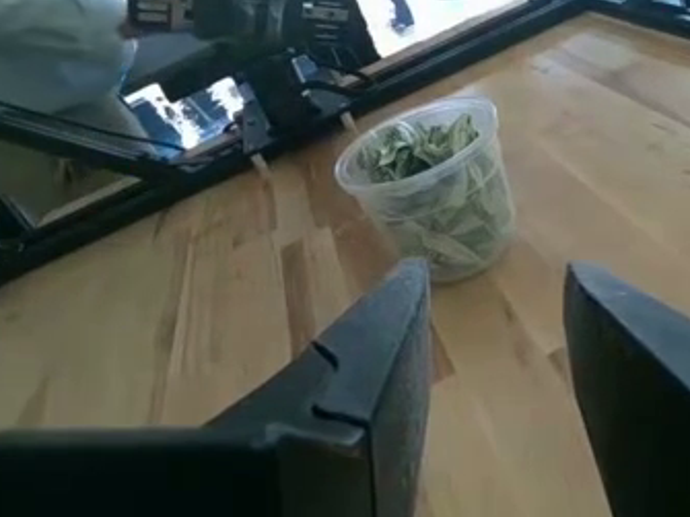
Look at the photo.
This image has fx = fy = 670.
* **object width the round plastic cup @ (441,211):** 83 mm
